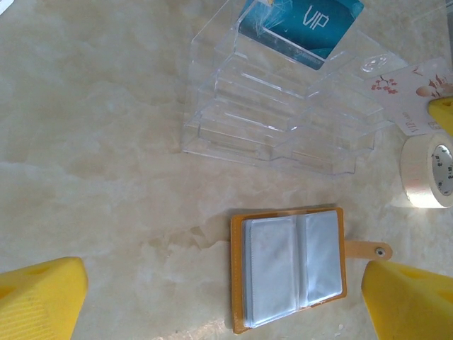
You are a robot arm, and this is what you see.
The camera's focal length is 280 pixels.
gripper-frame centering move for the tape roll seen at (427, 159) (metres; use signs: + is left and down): -0.29, 0.09
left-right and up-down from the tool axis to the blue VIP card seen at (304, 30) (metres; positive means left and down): -0.06, -0.08
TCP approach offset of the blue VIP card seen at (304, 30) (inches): 6
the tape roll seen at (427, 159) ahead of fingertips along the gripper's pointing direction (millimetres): 300
